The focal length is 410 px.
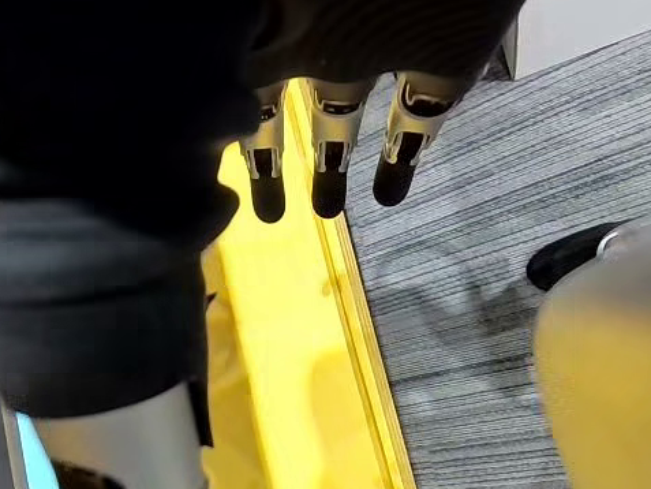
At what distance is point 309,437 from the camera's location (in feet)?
1.346

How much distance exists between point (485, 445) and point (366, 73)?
1.859 ft

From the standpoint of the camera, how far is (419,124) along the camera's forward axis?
13.0cm

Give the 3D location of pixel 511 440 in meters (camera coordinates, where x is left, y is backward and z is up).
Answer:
(-0.234, -0.512, -0.248)

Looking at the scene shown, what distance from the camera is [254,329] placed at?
44.8cm

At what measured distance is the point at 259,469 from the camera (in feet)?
1.366

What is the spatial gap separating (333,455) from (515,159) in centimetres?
41.0

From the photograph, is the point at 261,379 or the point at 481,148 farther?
the point at 481,148

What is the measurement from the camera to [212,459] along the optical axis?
1.248 ft

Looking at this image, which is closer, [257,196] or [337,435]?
[257,196]

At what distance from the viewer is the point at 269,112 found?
132 millimetres

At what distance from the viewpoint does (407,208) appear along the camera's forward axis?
1.898ft

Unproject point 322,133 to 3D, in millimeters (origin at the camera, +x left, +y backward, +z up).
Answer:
(1, -155, 40)

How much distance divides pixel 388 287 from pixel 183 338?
0.531 m

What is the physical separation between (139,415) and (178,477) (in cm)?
1.7

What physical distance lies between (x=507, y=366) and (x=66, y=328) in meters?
0.557

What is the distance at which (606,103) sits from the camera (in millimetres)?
505

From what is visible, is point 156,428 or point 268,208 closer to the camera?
point 156,428

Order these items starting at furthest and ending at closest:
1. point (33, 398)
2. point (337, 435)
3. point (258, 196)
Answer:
point (337, 435), point (258, 196), point (33, 398)

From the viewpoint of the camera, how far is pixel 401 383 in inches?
22.24

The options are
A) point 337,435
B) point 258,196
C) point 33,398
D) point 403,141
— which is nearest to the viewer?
point 33,398

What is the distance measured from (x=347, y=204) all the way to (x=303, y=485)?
1.233 feet

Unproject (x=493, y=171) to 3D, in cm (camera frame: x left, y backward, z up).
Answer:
(-20.9, -53.8, 9.0)
